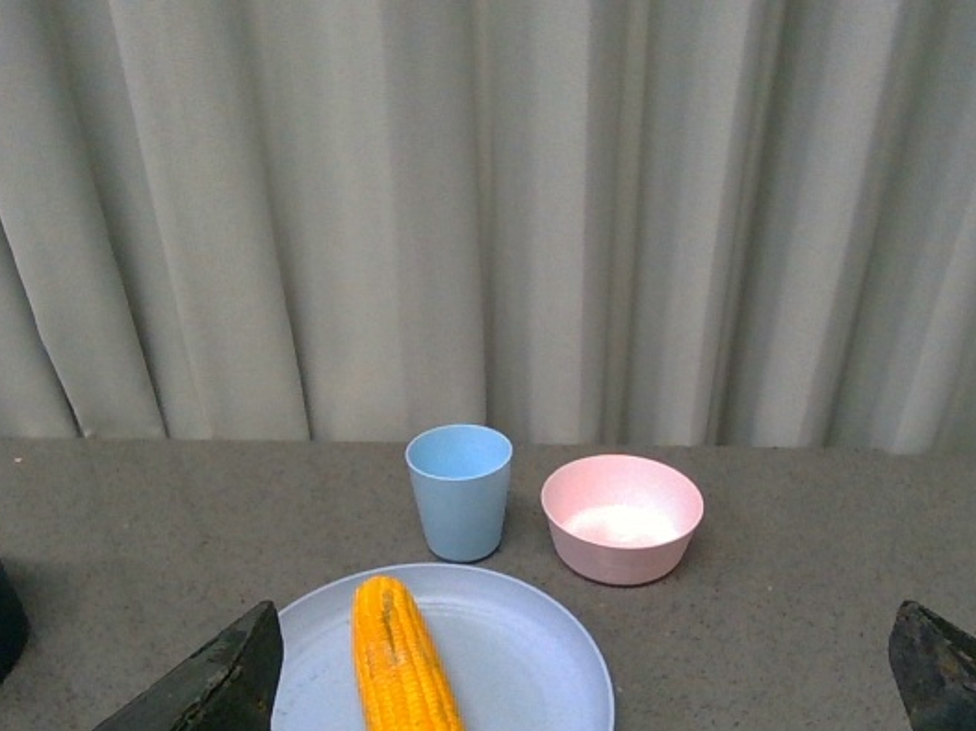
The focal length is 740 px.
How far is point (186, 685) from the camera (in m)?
0.08
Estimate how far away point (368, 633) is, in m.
0.43
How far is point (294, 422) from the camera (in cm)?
71.9
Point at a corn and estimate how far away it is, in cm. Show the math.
Position in the image: (409, 705)
Opposite edges: (362, 703), (447, 684)
Size in the image = sqrt((447 - 362)^2 + (703 - 684)^2) = 87 px
Real size: about 4.6 cm
Depth = focal length * real size / size in the image = 740 * 4.6 / 87 = 39.1 cm
